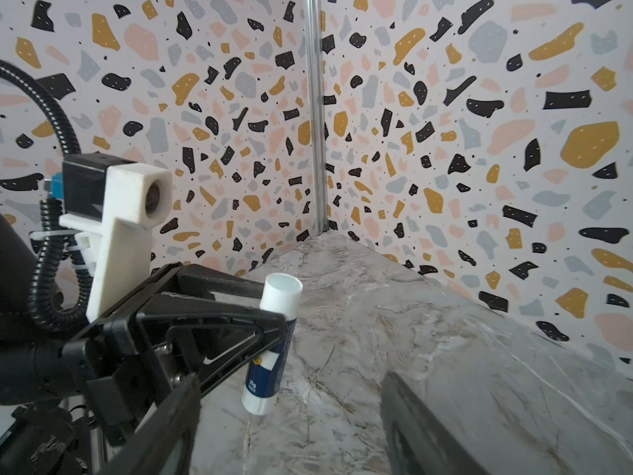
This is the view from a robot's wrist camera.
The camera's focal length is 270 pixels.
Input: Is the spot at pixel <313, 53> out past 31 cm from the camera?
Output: Yes.
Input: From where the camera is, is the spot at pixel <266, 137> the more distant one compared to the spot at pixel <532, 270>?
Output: Yes.
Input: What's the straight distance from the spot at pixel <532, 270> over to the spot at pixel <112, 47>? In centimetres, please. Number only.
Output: 90.0
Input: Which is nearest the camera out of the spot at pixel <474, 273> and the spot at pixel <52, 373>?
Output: spot at pixel <52, 373>
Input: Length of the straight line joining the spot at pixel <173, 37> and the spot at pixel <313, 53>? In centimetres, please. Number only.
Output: 35.6
